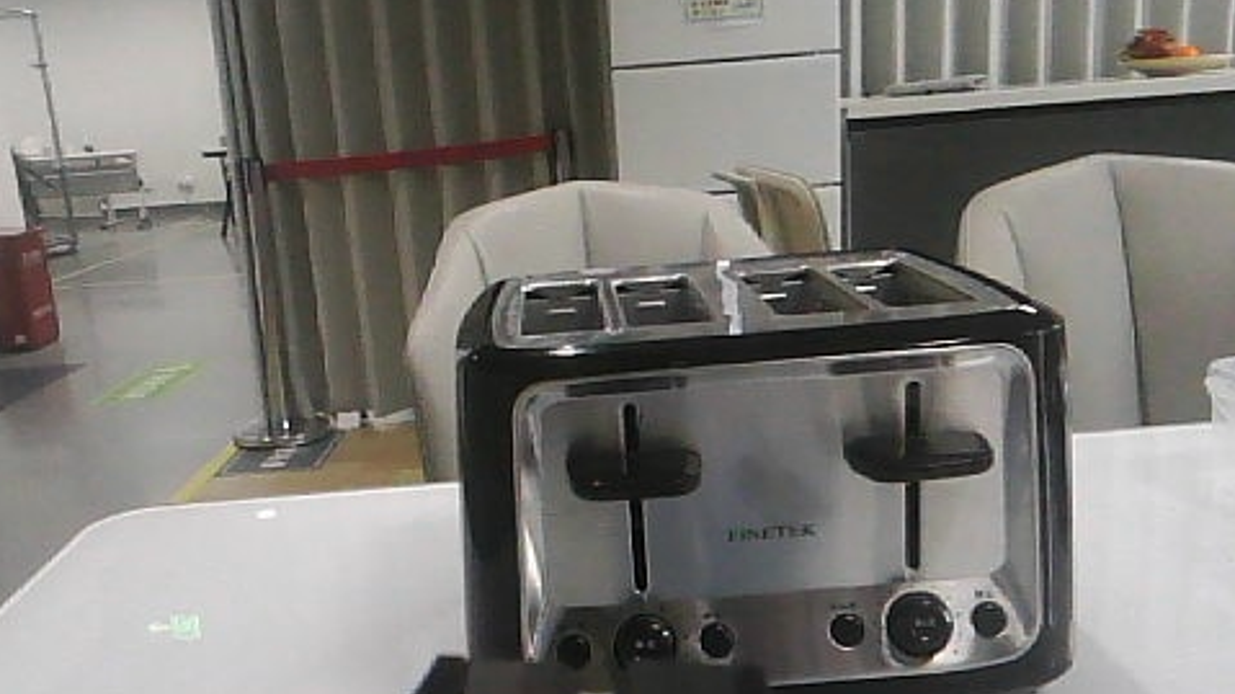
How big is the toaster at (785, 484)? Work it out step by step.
Physical size ≈ 24.7 cm
Edges: (464, 500), (1066, 471)
Size in the image = sqrt((1066 - 464)^2 + (500 - 471)^2) = 603 px
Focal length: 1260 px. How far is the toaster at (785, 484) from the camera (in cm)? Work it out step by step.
Distance = focal length * physical size / size in the image = 1260 * 24.7 / 603 = 51.6 cm
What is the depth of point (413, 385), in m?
1.426
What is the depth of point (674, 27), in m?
3.064
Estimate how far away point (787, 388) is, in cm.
50.6
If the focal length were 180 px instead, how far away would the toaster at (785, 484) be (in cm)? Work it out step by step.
Distance = focal length * physical size / size in the image = 180 * 24.7 / 603 = 7.4 cm
